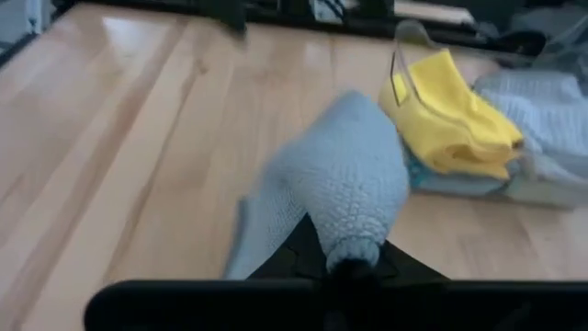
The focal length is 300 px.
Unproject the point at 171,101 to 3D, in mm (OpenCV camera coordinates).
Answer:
(-151, -80, 360)

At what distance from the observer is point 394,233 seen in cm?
28.1

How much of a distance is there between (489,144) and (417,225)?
9.9 centimetres

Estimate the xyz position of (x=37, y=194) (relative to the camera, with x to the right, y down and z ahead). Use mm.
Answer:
(-231, 24, 263)

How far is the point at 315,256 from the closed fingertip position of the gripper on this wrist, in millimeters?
42

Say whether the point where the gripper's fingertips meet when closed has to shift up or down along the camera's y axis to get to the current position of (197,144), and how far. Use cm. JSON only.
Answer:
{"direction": "up", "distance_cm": 4.3}

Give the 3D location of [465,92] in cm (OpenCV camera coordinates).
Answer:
(17.6, -7.8, 30.7)

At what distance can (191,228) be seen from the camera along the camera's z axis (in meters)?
0.260

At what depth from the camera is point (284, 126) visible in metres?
0.355

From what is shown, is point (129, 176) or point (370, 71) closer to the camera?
point (129, 176)

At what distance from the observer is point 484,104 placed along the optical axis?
301 mm

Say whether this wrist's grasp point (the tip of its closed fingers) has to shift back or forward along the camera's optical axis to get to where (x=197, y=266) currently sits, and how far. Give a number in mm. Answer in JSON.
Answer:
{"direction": "forward", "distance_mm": 131}

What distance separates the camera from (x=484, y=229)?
29.6 centimetres

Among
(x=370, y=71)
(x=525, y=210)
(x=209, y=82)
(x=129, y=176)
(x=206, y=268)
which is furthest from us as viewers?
(x=370, y=71)

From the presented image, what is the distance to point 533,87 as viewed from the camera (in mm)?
296

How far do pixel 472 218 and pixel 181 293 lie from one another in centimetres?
33.3

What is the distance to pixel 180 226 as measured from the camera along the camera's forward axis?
0.852ft

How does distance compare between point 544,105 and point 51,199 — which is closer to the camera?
point 51,199

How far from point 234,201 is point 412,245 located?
0.171 metres

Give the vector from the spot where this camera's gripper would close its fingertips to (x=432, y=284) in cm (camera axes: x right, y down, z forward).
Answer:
(0.7, -0.3, -7.1)

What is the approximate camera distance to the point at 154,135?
0.323 meters

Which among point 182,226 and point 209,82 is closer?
point 182,226

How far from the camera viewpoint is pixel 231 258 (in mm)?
247

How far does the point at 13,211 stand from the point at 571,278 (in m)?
0.499

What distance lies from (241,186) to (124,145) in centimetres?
13.2

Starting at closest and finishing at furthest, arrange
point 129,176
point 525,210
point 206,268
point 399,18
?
point 206,268 → point 129,176 → point 525,210 → point 399,18

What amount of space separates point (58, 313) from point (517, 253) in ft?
1.276
